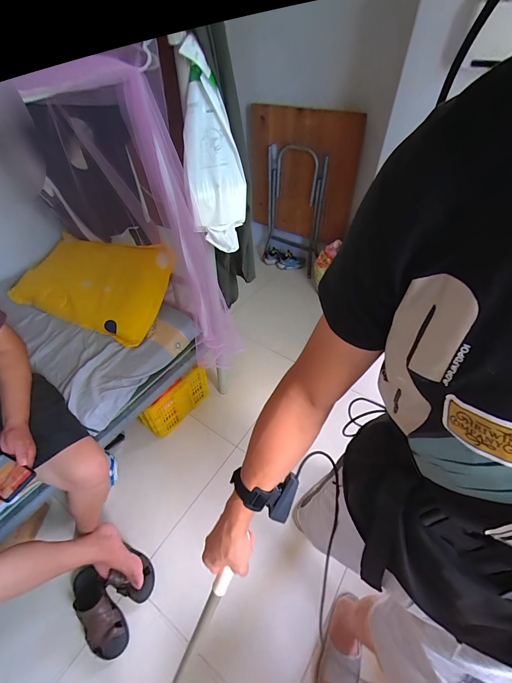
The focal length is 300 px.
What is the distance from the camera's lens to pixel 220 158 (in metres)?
0.773

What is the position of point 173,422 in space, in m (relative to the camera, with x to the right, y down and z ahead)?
(-0.386, 0.380, 1.427)

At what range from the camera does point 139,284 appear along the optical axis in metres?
1.253

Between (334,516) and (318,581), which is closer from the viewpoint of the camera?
(334,516)

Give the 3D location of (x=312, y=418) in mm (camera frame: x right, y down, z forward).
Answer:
(74, 101, 397)

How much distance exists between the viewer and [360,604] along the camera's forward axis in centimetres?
76.6

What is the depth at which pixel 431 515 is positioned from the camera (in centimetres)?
32.1

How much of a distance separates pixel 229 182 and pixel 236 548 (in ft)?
2.706

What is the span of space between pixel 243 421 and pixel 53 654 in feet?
3.391

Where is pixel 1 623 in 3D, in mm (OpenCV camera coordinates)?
(-790, 875, 942)

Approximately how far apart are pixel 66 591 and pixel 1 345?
85.0 cm

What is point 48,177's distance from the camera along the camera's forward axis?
108.3 centimetres

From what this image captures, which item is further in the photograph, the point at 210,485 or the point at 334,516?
the point at 210,485

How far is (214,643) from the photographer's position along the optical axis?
900 mm

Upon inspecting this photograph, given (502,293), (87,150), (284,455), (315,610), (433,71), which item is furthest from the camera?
(433,71)

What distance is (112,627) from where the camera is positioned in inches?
37.70

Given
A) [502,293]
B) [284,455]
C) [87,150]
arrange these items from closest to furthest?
[502,293] → [284,455] → [87,150]

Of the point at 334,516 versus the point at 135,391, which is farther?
the point at 135,391

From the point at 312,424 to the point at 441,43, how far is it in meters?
1.612

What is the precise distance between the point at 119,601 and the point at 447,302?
1346mm

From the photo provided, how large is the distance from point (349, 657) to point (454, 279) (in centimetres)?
121.9

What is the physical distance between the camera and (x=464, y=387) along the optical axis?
20.1 centimetres

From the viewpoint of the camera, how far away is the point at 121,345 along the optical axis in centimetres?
111.4
